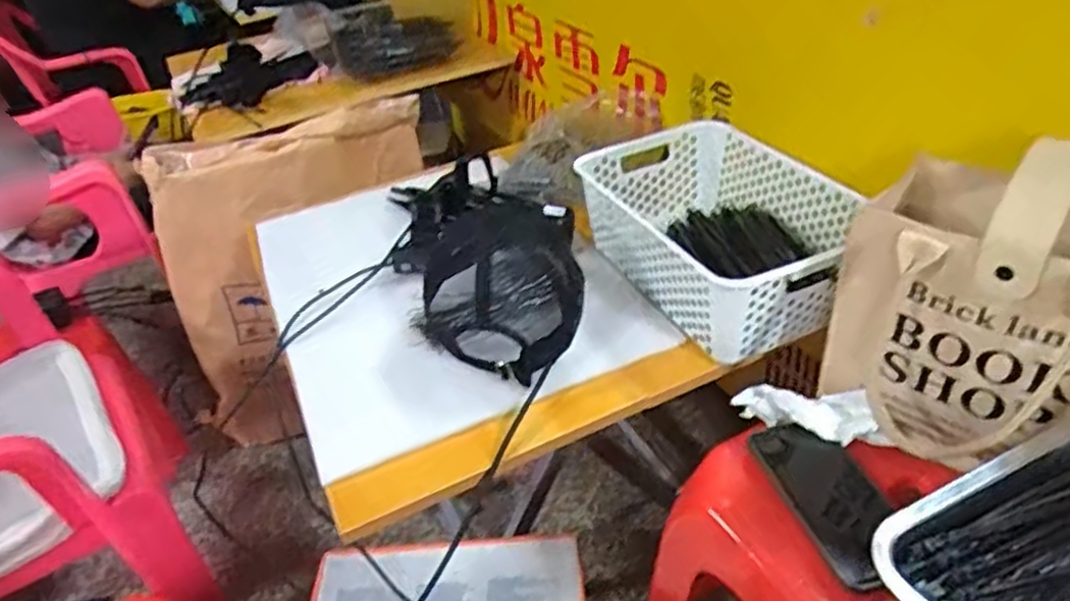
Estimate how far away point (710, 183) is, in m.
0.74
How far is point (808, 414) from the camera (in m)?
0.65
